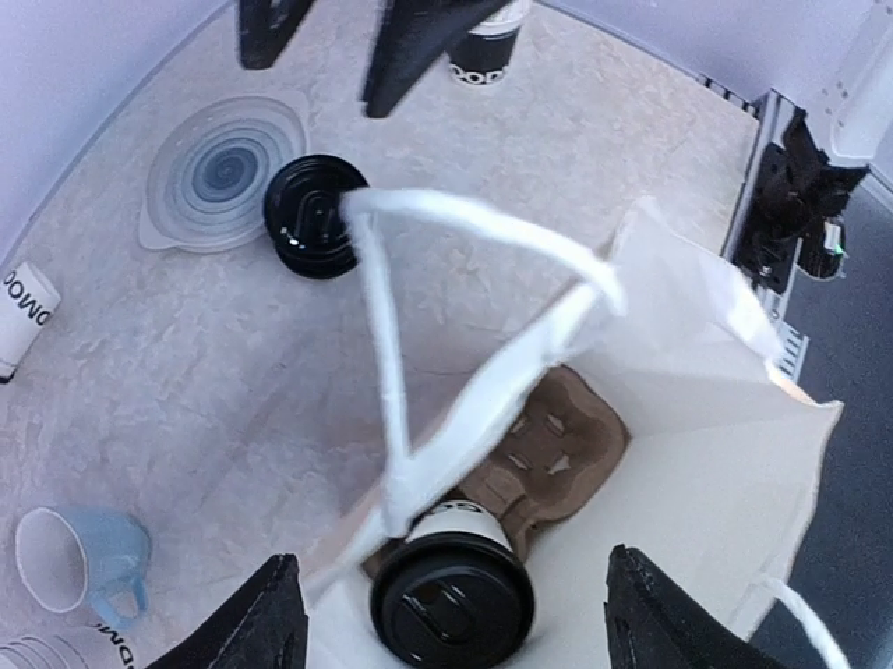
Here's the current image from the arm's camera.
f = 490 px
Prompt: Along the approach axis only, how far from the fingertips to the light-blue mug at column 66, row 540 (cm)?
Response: 13.7 centimeters along the approach axis.

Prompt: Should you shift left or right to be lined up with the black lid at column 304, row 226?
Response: Pretty sure it's left.

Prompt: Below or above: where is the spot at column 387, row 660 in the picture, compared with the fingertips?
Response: In the picture, the spot at column 387, row 660 is below the fingertips.

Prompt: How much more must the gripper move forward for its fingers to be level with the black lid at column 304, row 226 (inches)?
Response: About 12.8 inches along the axis.

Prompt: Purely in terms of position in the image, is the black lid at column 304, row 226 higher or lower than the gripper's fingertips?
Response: The black lid at column 304, row 226 is higher in the image.

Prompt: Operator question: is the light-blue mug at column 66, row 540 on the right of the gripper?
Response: No

